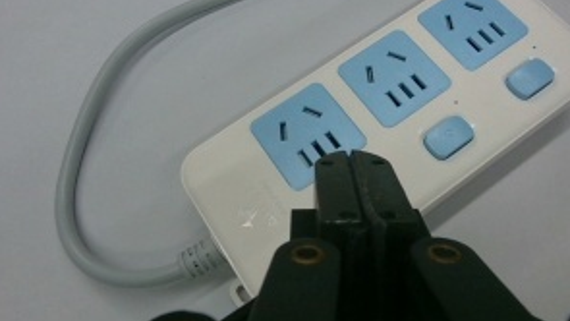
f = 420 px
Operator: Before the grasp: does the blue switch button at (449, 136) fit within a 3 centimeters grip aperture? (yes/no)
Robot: yes
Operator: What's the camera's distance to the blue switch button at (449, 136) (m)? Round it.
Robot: Roughly 0.16 meters.
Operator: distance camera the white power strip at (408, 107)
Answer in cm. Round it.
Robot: 16 centimeters.
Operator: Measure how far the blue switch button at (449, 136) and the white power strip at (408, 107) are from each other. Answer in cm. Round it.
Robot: 2 centimeters
